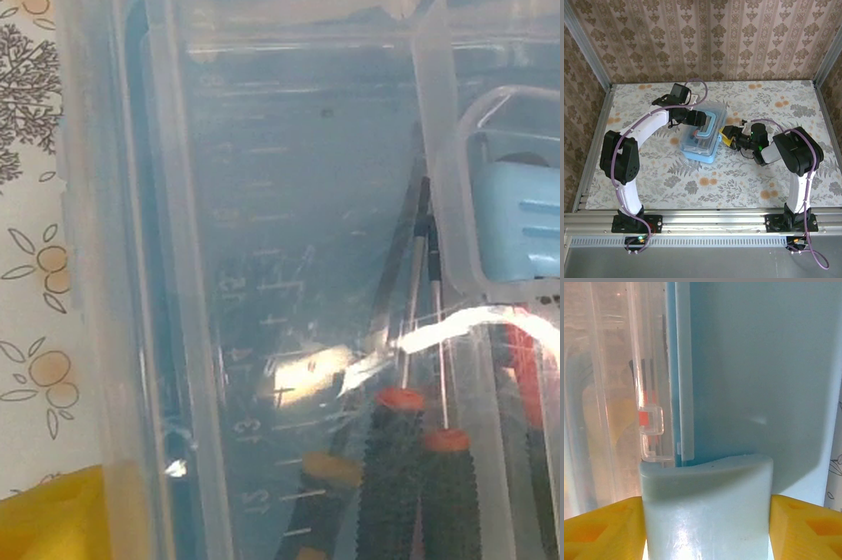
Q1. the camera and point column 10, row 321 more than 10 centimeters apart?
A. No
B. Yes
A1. B

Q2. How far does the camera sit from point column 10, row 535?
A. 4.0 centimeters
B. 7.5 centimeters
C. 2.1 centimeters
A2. B

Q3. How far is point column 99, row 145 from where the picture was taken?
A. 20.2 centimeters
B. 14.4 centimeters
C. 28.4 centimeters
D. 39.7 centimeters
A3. A

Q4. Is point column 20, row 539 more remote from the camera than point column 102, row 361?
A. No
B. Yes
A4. A

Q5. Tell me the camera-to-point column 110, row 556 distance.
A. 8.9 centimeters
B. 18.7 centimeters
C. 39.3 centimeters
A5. A

